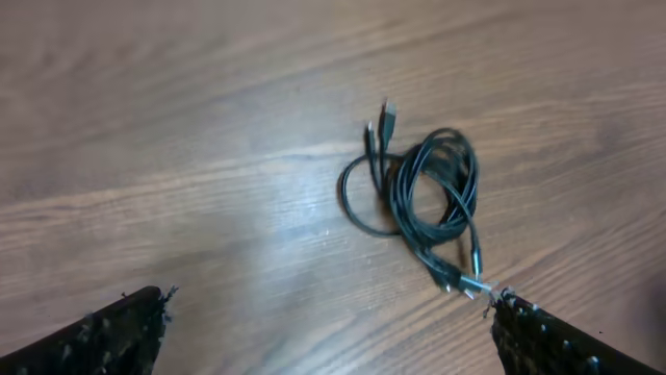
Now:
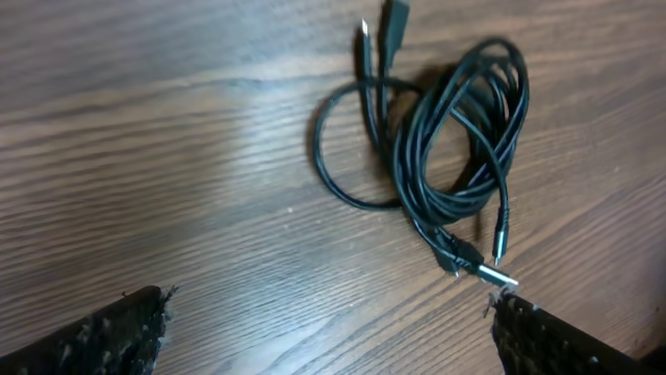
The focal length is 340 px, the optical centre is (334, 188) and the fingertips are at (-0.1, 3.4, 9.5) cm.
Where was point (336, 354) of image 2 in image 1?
[359, 349]
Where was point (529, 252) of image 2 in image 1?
[510, 281]
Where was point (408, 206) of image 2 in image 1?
[404, 232]
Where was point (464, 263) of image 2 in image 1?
[449, 275]
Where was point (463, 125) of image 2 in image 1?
[436, 181]
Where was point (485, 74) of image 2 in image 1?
[446, 150]
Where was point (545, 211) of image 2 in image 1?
[518, 248]
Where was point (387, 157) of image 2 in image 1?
[388, 200]
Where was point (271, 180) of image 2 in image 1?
[315, 213]
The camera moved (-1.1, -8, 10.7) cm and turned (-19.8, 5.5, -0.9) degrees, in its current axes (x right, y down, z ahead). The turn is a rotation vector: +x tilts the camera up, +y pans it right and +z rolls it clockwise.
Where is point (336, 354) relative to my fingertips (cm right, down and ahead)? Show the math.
Match in image 1: (359, 349)
Lens distortion: small
With the camera's turn undone = (359, 349) rotated by (19.8, -5.5, 0.9) degrees = (324, 221)
Disparity in y = 221 − 354 = -133 px
Pixels from centre = 221 − 188 = 33 px
Depth = (focal length × move down − pixels from centre × move ahead) ÷ disparity = (340 × (-8) − 33 × 10.7) ÷ (-133) = (-2720 − 353.1) ÷ (-133) = -3073.1 ÷ (-133) = 23.1 cm
Right of the camera = (x − centre x) × depth ÷ focal length = (336 − 334) × 23.1 ÷ 340 = 0.1 cm
Down from the camera = (y − centre y) × depth ÷ focal length = (354 − 188) × 23.1 ÷ 340 = 11.3 cm
Offset = (right, down, depth) − fingertips = (0.1, 11.3, 23.1) − (-0.1, 3.4, 9.5) = (0.2, 7.9, 13.6) cm
Is that point where the fingertips would close? no
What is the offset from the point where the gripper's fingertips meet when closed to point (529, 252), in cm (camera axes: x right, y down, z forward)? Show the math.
Match in image 1: (510, 281)
Lens distortion: small
With the camera's turn undone = (510, 281) rotated by (19.8, -5.5, 0.9) degrees = (465, 162)
Disparity in y = 162 − 252 = -90 px
Pixels from centre = 162 − 188 = -26 px
Depth = (focal length × move down − pixels from centre × move ahead) ÷ disparity = (340 × (-8) − (-26) × 10.7) ÷ (-90) = (-2720 − (-278.2)) ÷ (-90) = -2441.8 ÷ (-90) = 27.1 cm
Right of the camera ≈ 15.7 cm
Down from the camera ≈ 5.2 cm
Offset = (right, down, depth) − fingertips = (15.7, 5.2, 27.1) − (-0.1, 3.4, 9.5) = (15.8, 1.8, 17.6) cm
Is that point where the fingertips would close? no
